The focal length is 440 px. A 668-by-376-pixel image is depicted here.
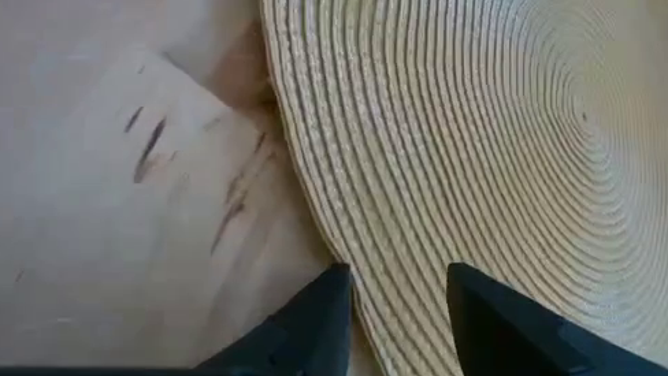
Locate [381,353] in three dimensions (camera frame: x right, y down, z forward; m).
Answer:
(0.012, 0.042, 0.111)

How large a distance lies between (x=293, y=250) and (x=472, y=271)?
1.59 inches

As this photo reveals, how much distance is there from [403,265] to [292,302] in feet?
0.157

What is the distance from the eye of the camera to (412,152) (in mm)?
128

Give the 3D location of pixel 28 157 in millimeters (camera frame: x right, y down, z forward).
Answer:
(-51, -5, 74)

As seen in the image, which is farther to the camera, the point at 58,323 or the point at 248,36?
the point at 248,36

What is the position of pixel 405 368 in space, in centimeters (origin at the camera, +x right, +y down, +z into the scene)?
(1.9, 4.7, 11.4)

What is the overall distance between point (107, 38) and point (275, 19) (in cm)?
3.9

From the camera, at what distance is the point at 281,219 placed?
103 millimetres

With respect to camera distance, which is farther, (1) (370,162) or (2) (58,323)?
(1) (370,162)

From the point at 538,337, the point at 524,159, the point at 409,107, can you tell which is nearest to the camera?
the point at 538,337

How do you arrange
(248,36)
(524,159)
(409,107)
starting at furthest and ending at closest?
(524,159) → (409,107) → (248,36)

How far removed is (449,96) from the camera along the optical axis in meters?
0.142

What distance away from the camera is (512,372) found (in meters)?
0.066

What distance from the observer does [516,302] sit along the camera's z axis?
0.079m

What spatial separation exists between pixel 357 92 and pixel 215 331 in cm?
7.0

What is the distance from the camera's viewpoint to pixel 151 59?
9.0 cm

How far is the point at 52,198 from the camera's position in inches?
2.97

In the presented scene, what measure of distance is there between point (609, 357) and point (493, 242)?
8.5 cm

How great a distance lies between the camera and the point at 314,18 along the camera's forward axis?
11.6 centimetres

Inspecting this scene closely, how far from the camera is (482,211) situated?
0.142 meters

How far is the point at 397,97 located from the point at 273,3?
1.68 inches

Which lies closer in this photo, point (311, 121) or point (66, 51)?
point (66, 51)
